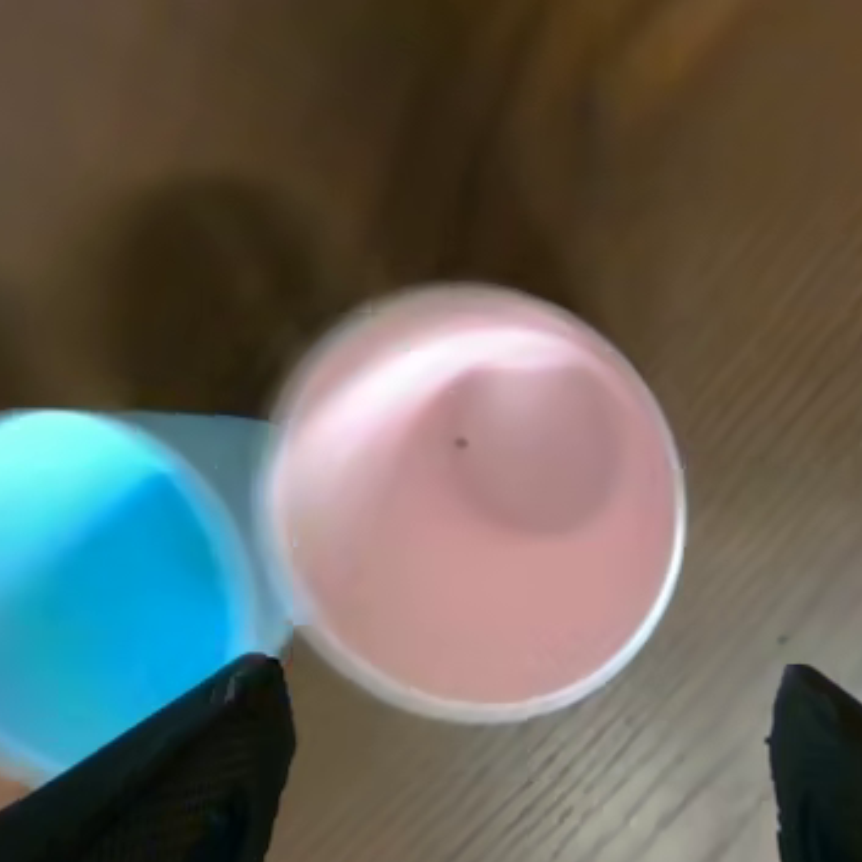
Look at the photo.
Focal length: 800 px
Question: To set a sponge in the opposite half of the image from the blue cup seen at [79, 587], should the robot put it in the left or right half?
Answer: right

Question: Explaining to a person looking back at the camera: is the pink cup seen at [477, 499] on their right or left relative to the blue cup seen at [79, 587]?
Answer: left

